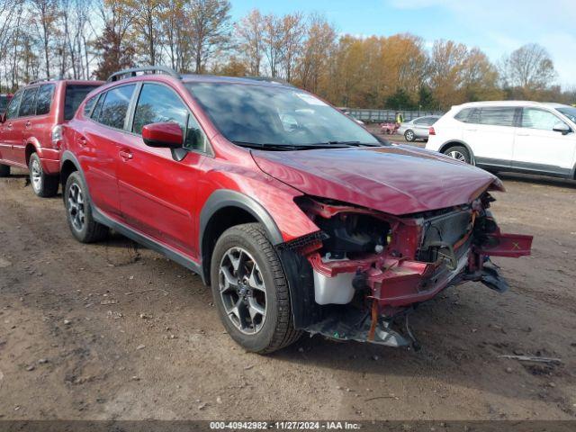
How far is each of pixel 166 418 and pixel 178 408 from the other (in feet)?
0.33

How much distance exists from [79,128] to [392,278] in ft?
13.2

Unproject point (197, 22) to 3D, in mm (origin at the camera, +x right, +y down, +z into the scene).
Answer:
(-6764, -14505, 36719)

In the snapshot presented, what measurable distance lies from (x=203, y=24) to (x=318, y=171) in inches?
1480

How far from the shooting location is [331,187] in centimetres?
279

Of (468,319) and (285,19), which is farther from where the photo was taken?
(285,19)

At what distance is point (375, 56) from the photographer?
68.8 metres

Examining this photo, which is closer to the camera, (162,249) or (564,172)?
(162,249)

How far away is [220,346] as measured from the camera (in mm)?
3303

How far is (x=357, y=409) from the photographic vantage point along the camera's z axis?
2660 millimetres

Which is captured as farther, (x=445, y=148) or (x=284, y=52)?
(x=284, y=52)

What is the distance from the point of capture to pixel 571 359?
3.27 meters

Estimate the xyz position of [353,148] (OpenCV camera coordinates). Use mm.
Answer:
(504, -518, 3795)

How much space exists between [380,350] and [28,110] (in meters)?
7.69

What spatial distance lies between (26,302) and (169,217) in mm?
1321

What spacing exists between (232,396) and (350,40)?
67.9m

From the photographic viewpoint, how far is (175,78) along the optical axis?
4.01m

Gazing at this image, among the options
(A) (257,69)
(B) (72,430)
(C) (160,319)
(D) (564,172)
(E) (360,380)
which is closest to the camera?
(B) (72,430)

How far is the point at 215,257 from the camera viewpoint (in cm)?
330

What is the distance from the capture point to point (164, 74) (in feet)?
14.0

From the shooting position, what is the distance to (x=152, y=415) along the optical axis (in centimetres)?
256

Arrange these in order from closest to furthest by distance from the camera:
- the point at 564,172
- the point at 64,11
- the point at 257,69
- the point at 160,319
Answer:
the point at 160,319 → the point at 564,172 → the point at 64,11 → the point at 257,69

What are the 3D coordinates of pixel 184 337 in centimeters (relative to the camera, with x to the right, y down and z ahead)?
(-72, 84, 340)
